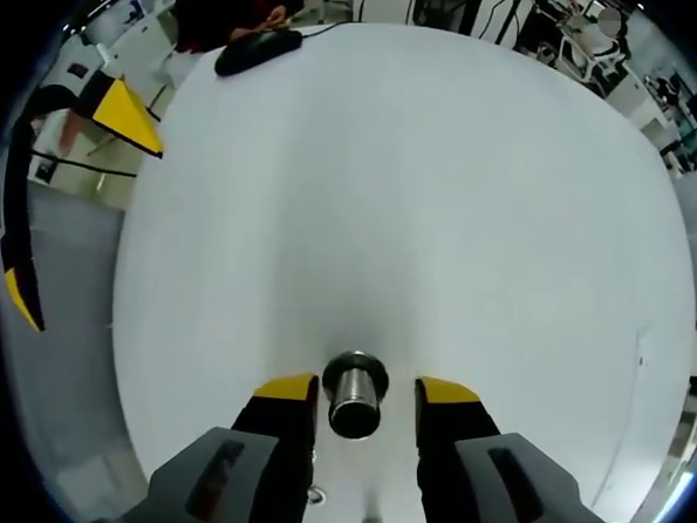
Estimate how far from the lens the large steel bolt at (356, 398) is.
It's roughly 8.1 centimetres from the lens.

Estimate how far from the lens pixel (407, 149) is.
It's roughly 17.2 centimetres from the lens.

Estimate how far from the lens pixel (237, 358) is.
It's roughly 14.4 centimetres from the lens.

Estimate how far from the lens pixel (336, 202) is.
It's roughly 16.4 centimetres from the lens.

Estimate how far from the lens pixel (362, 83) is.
It's roughly 19.2 centimetres from the lens.

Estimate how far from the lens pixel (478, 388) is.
It's roughly 13.4 centimetres from the lens.

